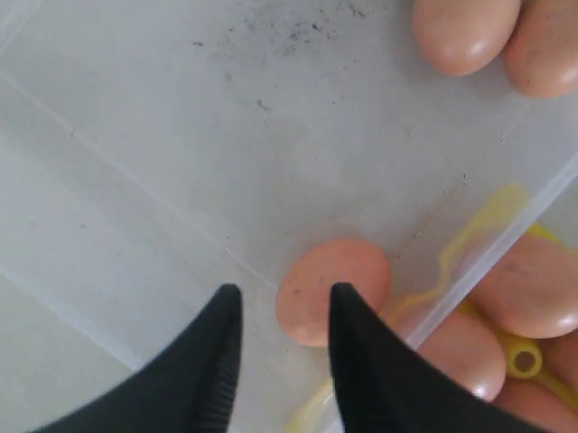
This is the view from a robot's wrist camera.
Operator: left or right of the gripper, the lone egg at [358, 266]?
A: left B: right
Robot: B
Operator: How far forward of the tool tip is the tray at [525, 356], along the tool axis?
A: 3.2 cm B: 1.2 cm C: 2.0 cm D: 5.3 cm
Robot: D
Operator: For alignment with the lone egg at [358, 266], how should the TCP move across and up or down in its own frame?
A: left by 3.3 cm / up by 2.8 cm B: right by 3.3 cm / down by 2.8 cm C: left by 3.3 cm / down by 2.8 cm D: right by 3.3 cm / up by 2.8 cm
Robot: B
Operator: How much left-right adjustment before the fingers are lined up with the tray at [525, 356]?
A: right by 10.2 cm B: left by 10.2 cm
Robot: A
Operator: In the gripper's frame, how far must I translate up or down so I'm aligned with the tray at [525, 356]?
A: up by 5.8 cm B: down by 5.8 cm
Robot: B
